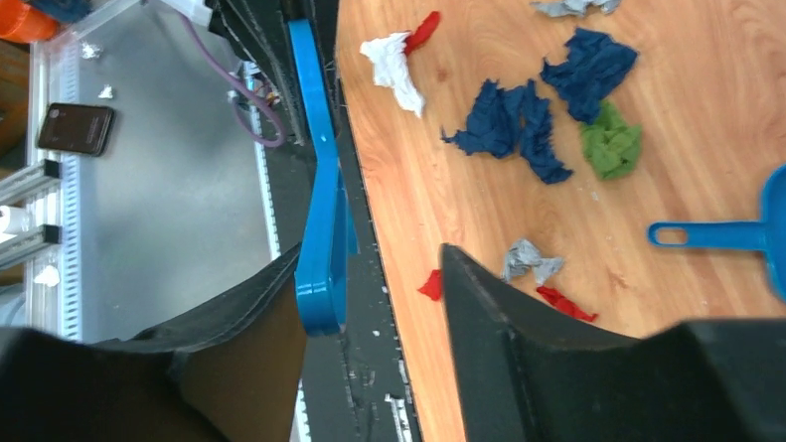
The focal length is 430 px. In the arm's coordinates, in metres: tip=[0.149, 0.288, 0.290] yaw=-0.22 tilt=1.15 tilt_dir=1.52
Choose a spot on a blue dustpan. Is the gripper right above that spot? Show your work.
Blue dustpan: at (773, 235)
Going straight down, the gripper lands at: (364, 252)
Error right in the image ~ 0.217 m
Error up in the image ~ 0.031 m
Image right, in the arm's axes = (cos(yaw), sin(yaw)) = (cos(-0.22), sin(-0.22)) = (0.976, -0.218)
Image up, in the arm's axes = (-sin(yaw), cos(yaw)) = (0.218, 0.976)
Move = error right * image right + error up * image up = 0.217 * (0.976, -0.218) + 0.031 * (0.218, 0.976) = (0.219, -0.017) m
New position = tip + move = (0.149, 0.288) + (0.219, -0.017) = (0.368, 0.271) m
Length of the move = sqrt(0.219**2 + (-0.017)**2) = 0.220 m
Lined up (within 0.02 m)? 0.220 >= 0.02, so no
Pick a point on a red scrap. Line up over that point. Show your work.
Red scrap: at (553, 293)
Going straight down, the gripper lands at: (364, 252)
Error right in the image ~ 0.062 m
Error up in the image ~ -0.008 m
Image right, in the arm's axes = (cos(yaw), sin(yaw)) = (cos(-0.22), sin(-0.22)) = (0.976, -0.218)
Image up, in the arm's axes = (-sin(yaw), cos(yaw)) = (0.218, 0.976)
Move = error right * image right + error up * image up = 0.062 * (0.976, -0.218) + (-0.008) * (0.218, 0.976) = (0.059, -0.021) m
New position = tip + move = (0.149, 0.288) + (0.059, -0.021) = (0.208, 0.267) m
Length of the move = sqrt(0.059**2 + (-0.021)**2) = 0.063 m
Lined up already (within 0.02 m)? 0.063 >= 0.02, so no
